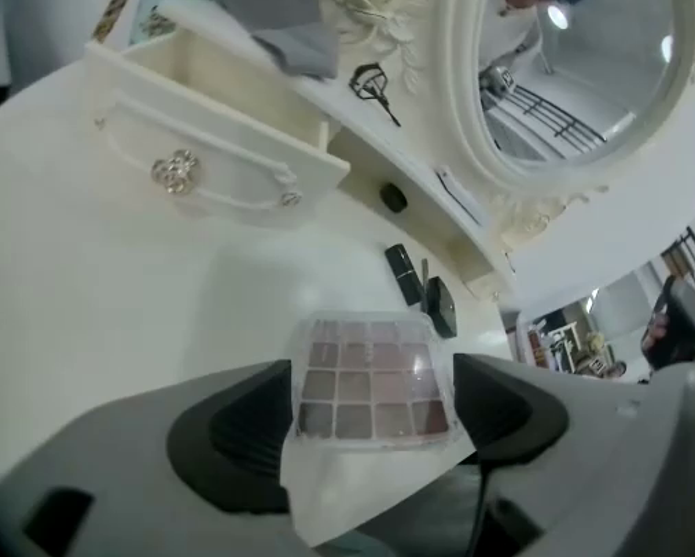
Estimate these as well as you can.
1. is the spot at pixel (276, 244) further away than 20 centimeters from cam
No
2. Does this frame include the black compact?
Yes
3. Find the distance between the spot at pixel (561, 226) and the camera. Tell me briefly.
Close to 36.9 centimeters.
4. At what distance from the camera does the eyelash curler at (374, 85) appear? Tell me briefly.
The depth is 16.2 centimeters.
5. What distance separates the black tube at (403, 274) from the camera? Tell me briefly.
I'd say 23.8 centimeters.
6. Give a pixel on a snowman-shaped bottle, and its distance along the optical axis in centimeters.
I can't see the snowman-shaped bottle here.
